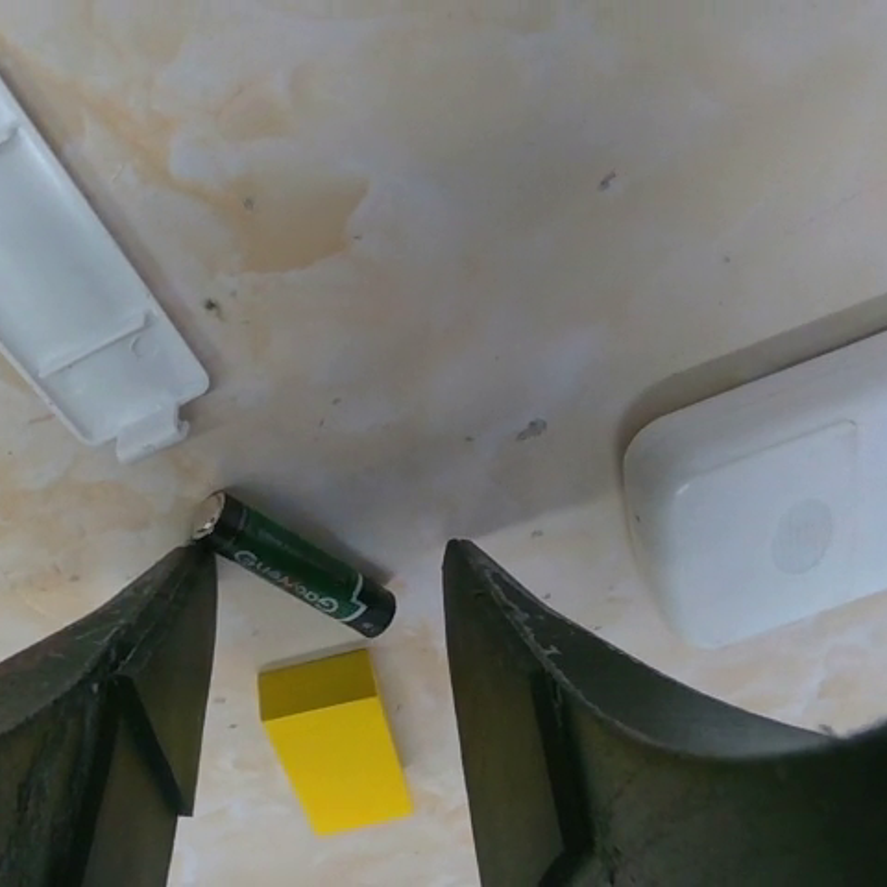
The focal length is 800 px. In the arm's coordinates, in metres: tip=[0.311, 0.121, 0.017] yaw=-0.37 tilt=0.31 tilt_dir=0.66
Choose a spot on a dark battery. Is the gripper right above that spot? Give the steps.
Dark battery: pixel (243, 534)
Spot straight below the gripper: (322, 559)
Gap right in the picture: about -0.014 m
Gap up in the picture: about 0.009 m
Picture right, in the arm's axes = (cos(yaw), sin(yaw)) = (cos(-0.37), sin(-0.37)) = (0.932, -0.362)
Picture up, in the arm's axes = (-sin(yaw), cos(yaw)) = (0.362, 0.932)
Move = gap right * picture right + gap up * picture up = -0.014 * (0.932, -0.362) + 0.009 * (0.362, 0.932) = (-0.010, 0.013) m
New position = tip + move = (0.311, 0.121) + (-0.010, 0.013) = (0.301, 0.134) m
Length of the move = sqrt((-0.010)^2 + 0.013^2) = 0.016 m
Lined up (within 0.02 m)? 0.016 < 0.02, so yes
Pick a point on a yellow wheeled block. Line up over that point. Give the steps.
Yellow wheeled block: pixel (324, 719)
Spot straight below the gripper: (322, 559)
Gap right in the picture: about -0.001 m
Gap up in the picture: about -0.039 m
Picture right, in the arm's axes = (cos(yaw), sin(yaw)) = (cos(-0.37), sin(-0.37)) = (0.932, -0.362)
Picture up, in the arm's axes = (-sin(yaw), cos(yaw)) = (0.362, 0.932)
Move = gap right * picture right + gap up * picture up = -0.001 * (0.932, -0.362) + (-0.039) * (0.362, 0.932) = (-0.015, -0.036) m
New position = tip + move = (0.311, 0.121) + (-0.015, -0.036) = (0.296, 0.085) m
Length of the move = sqrt((-0.015)^2 + (-0.036)^2) = 0.039 m
Lined up before moving (within 0.02 m)? 0.039 >= 0.02, so no
